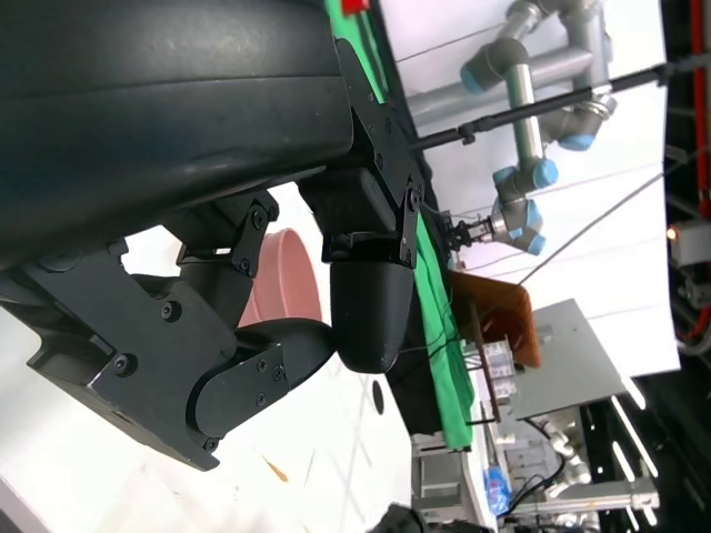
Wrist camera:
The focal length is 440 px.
Input: farther from camera: the spot at (x=573, y=324) or the spot at (x=684, y=493)? Answer in a sentence.
Output: That would be the spot at (x=684, y=493).
Input: Give me the direct distance from the spot at (x=447, y=450) to the spot at (x=473, y=49). Tell me briefly.
Output: ~178 centimetres
Input: Measure the spot at (x=261, y=22) to the spot at (x=644, y=490), straight line. Tell me briefly.
Output: Looks like 298 centimetres.
Input: Estimate the real-world distance between the spot at (x=684, y=493) and the spot at (x=612, y=39). Tell me briefly.
Output: About 407 centimetres, straight-line.
Input: camera distance: the spot at (x=473, y=49) less than the spot at (x=261, y=22)?
Output: No.
Input: How far away from the viewer does the spot at (x=447, y=450) sit? Tell me briefly.
Output: About 114 centimetres.
Input: Give the depth of the spot at (x=612, y=39) relative to the camera. Tell me briefly.
Output: 173 centimetres or so.
Input: If I'm looking through this camera, how far away is the spot at (x=644, y=490)? Tell me briefly.
Output: Roughly 232 centimetres.
